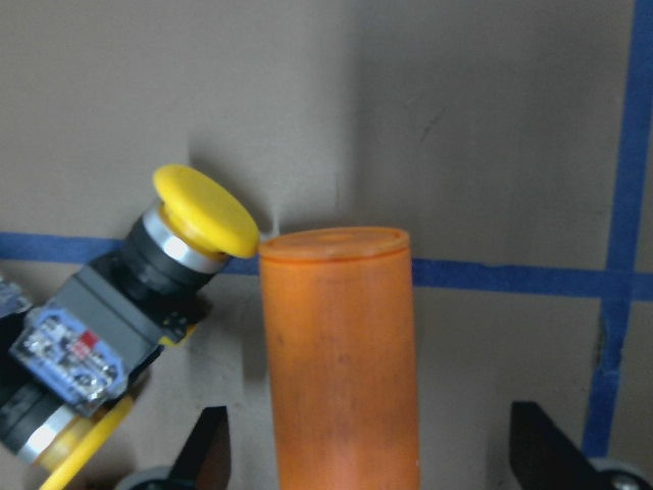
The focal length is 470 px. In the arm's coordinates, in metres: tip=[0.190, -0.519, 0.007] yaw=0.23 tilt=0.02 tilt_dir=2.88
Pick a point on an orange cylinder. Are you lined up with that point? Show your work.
Orange cylinder: pixel (337, 285)
Going straight down, the gripper lands at: (366, 416)
Gap right in the image ≈ -0.009 m
Gap up in the image ≈ 0.050 m
Image right, in the arm's axes = (cos(yaw), sin(yaw)) = (cos(0.23), sin(0.23)) = (0.974, 0.228)
Image up, in the arm's axes = (-sin(yaw), cos(yaw)) = (-0.228, 0.974)
Move = gap right × image right + gap up × image up = -0.009 × (0.974, 0.228) + 0.050 × (-0.228, 0.974) = (-0.020, 0.047) m
Goal = tip + move = (0.190, -0.519) + (-0.020, 0.047) = (0.170, -0.472) m
Length of the move = √((-0.020)² + 0.047²) = 0.051 m
Lined up (within 0.02 m)? 0.051 ≥ 0.02, so no
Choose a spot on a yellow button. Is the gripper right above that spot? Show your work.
Yellow button: pixel (200, 209)
Going straight down, the gripper lands at: (366, 416)
Gap right in the image ≈ -0.047 m
Gap up in the image ≈ 0.071 m
Image right, in the arm's axes = (cos(yaw), sin(yaw)) = (cos(0.23), sin(0.23)) = (0.974, 0.228)
Image up, in the arm's axes = (-sin(yaw), cos(yaw)) = (-0.228, 0.974)
Move = gap right × image right + gap up × image up = -0.047 × (0.974, 0.228) + 0.071 × (-0.228, 0.974) = (-0.062, 0.058) m
Goal = tip + move = (0.190, -0.519) + (-0.062, 0.058) = (0.128, -0.461) m
Length of the move = √((-0.062)² + 0.058²) = 0.085 m
Lined up (within 0.02 m)? 0.085 ≥ 0.02, so no
